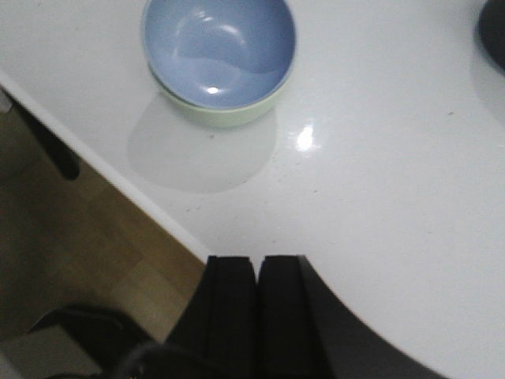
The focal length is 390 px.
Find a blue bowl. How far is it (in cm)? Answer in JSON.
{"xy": [222, 54], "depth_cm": 39.2}
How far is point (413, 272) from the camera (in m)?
0.328
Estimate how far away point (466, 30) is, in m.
0.455
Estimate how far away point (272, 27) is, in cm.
37.2
